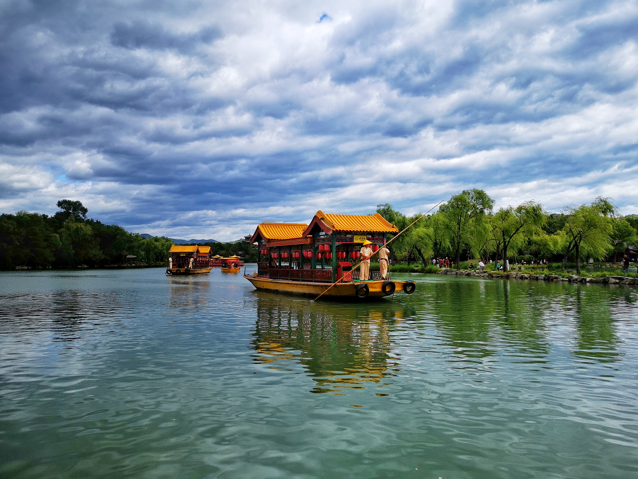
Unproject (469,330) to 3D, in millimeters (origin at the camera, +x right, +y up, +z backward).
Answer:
(4769, -2881, -13055)

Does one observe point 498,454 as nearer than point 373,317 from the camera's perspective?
Yes

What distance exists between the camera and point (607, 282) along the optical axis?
32.9 metres

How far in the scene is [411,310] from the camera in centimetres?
1853

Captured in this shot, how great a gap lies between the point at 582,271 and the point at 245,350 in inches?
1825

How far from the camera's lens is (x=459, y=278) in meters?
43.7

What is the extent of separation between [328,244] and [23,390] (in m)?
17.9

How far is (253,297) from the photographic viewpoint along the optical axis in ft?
85.5

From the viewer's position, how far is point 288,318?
54.2ft

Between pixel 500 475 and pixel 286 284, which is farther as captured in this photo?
pixel 286 284

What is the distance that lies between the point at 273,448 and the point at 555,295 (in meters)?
24.1

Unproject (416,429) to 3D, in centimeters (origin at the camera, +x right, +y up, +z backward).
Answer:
(128, -250, -541)

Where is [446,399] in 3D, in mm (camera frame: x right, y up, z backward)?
(2021, -2538, -6527)

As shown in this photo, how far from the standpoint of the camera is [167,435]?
208 inches

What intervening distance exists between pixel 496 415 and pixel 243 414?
362 cm

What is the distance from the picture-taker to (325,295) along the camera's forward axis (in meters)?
23.0

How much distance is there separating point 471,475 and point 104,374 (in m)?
7.03

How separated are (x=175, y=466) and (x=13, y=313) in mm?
17641

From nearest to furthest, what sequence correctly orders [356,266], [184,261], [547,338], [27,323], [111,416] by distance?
[111,416] < [547,338] < [27,323] < [356,266] < [184,261]

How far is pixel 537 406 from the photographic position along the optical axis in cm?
621

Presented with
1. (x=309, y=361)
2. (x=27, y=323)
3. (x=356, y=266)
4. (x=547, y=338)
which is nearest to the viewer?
(x=309, y=361)

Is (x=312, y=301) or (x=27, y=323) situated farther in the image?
(x=312, y=301)

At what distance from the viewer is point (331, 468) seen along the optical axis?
4445 mm
